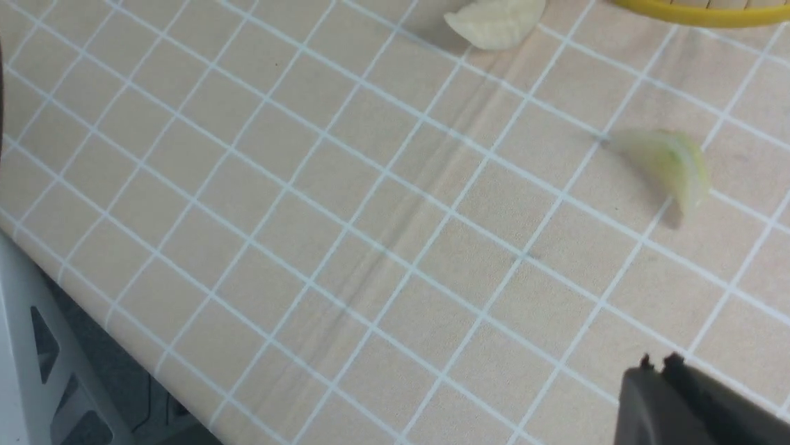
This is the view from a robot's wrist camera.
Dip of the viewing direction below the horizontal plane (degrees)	68 degrees
